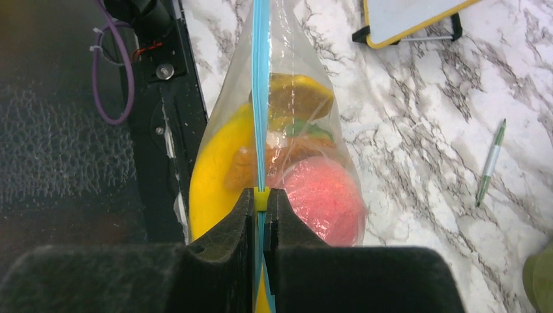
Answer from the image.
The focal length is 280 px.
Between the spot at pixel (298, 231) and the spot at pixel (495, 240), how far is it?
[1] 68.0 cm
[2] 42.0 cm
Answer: 2
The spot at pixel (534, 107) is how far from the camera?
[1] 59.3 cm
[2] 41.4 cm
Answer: 2
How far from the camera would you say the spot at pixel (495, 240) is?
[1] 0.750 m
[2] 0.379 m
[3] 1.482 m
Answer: 2
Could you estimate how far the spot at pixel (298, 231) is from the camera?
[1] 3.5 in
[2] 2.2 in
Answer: 1
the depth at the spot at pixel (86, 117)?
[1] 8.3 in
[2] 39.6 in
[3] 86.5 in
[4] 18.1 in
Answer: 4
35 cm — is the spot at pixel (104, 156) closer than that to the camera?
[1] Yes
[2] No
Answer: 2
